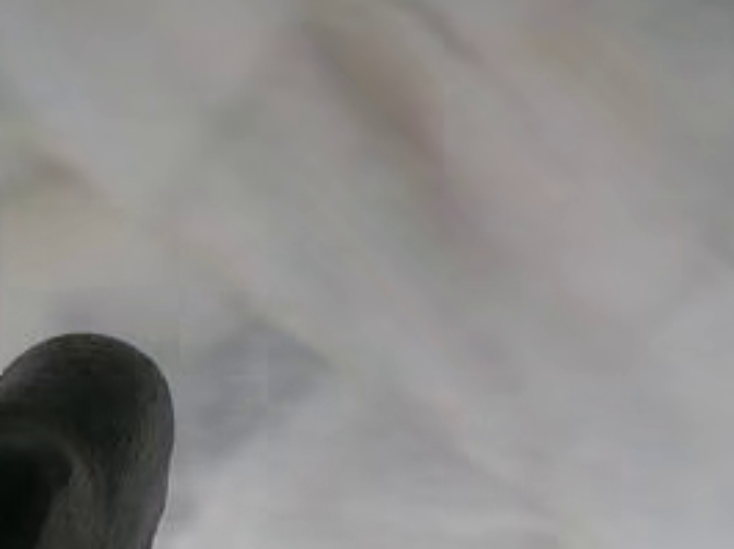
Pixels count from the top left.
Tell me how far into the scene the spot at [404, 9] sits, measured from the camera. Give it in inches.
24.5
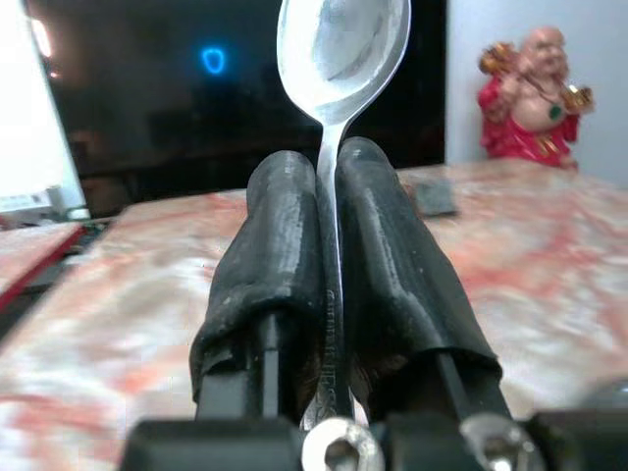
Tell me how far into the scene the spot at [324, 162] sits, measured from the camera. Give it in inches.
3.8
